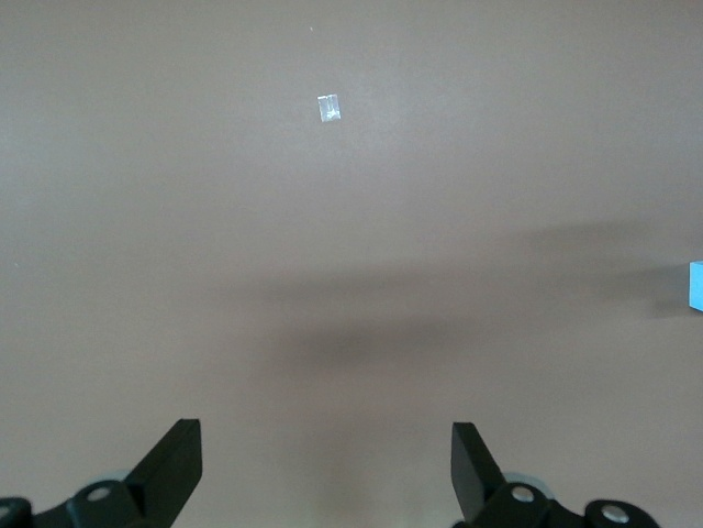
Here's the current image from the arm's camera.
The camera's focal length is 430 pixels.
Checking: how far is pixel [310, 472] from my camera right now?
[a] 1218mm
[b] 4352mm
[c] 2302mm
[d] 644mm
d
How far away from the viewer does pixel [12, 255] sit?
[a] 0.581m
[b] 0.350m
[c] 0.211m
a
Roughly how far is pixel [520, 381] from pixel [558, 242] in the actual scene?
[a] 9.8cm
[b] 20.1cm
b
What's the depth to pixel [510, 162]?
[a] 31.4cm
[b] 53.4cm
b
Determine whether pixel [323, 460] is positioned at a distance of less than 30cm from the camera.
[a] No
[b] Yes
a
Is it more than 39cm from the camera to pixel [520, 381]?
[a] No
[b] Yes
b
